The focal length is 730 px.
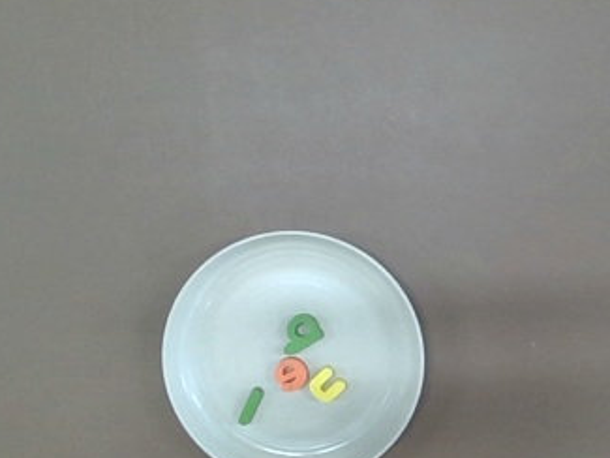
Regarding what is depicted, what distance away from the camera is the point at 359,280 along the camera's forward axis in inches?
21.78

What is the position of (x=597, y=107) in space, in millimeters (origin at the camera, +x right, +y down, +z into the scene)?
(219, -91, 530)

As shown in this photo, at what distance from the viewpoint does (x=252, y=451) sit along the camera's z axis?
22.38 inches

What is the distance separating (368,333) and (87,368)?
228 millimetres

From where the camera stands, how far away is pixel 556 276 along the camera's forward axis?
1.773 feet

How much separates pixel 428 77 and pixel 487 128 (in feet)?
0.189

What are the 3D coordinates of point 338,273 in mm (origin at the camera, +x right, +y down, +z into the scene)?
(27, 34, 556)

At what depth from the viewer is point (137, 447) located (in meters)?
0.592

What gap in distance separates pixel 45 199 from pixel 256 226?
16.6cm

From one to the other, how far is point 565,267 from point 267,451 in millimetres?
273

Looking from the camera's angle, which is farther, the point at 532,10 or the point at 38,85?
the point at 38,85

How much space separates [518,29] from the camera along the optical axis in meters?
0.534

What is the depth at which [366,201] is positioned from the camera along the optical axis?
21.89 inches

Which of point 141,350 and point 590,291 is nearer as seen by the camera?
point 590,291

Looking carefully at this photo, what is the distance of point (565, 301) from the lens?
0.540 meters

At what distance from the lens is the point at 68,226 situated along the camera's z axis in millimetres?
587

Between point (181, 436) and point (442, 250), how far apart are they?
0.257 metres

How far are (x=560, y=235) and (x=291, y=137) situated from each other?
0.217m

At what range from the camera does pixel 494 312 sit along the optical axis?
1.799ft

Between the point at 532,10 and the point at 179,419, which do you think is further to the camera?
the point at 179,419

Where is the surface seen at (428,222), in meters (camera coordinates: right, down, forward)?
(0.095, -0.005, 0.551)
